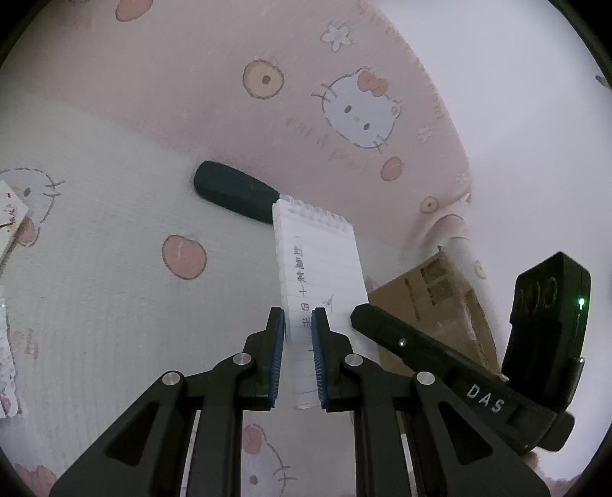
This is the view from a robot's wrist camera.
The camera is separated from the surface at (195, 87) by 263 millimetres.
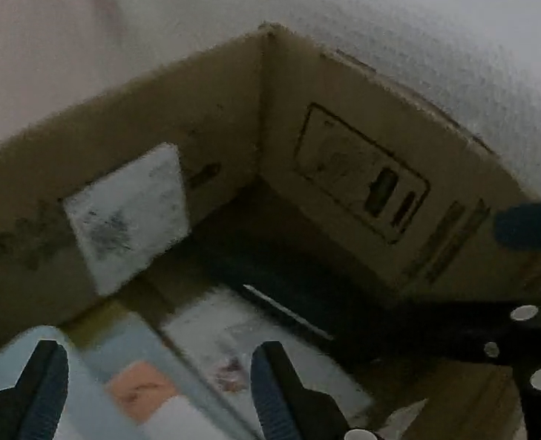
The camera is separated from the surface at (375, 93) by 231 millimetres.
